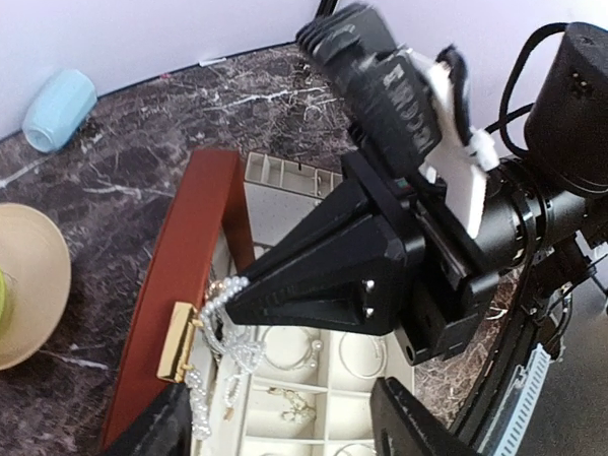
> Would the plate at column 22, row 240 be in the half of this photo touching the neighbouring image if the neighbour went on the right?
No
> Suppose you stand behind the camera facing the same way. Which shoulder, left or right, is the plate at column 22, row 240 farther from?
Right
